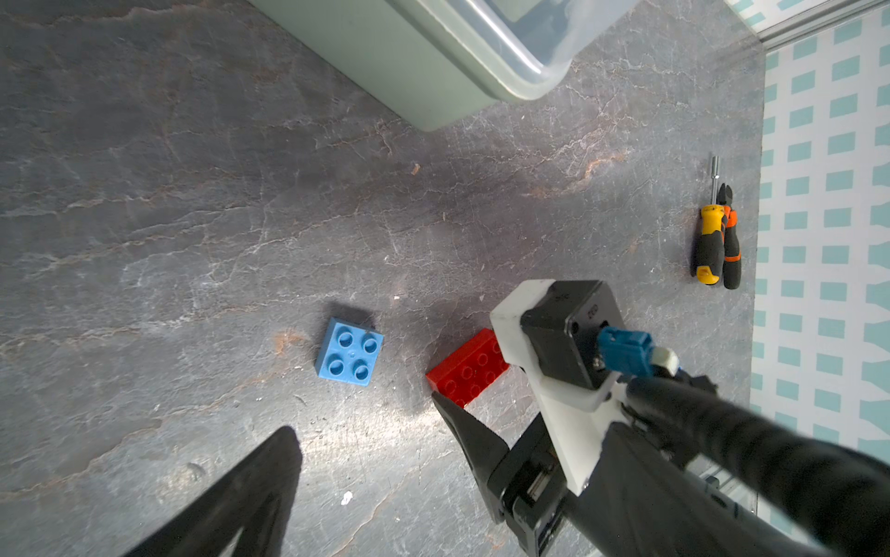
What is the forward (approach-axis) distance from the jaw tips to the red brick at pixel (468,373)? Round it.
0.12 m
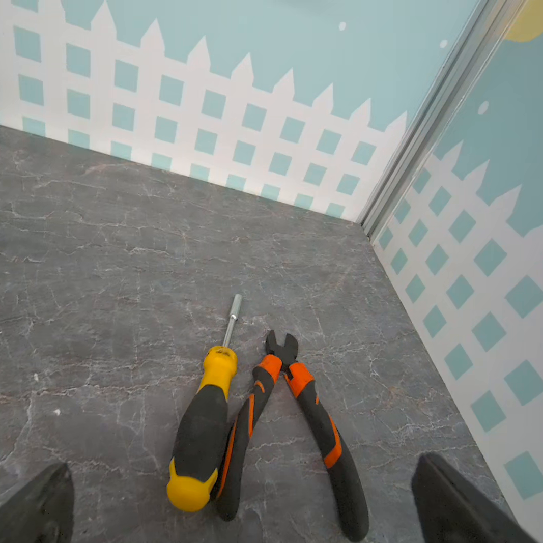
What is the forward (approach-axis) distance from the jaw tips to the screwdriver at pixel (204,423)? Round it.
0.10 m
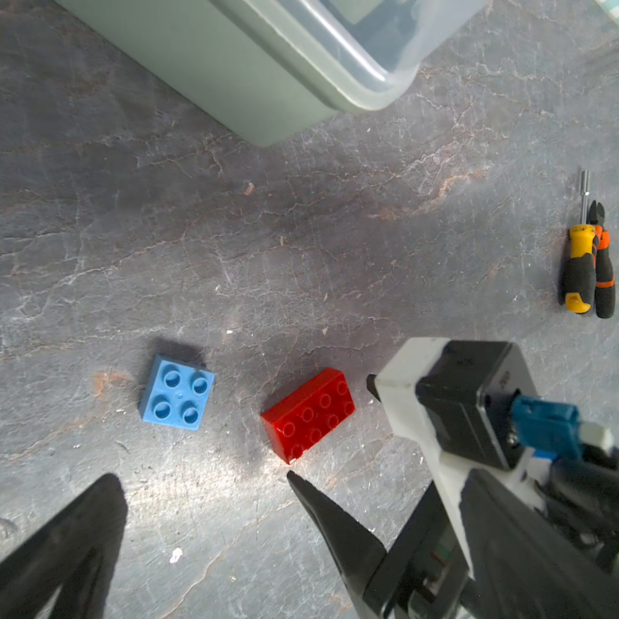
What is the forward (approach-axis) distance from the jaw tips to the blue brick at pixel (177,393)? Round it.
0.09 m
